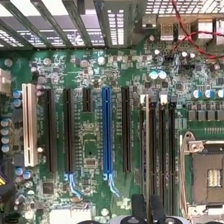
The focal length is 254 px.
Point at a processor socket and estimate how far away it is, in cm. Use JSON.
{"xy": [214, 176], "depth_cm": 27.3}
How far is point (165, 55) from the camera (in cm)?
25.1
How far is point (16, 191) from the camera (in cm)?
27.2
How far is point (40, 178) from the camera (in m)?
0.27
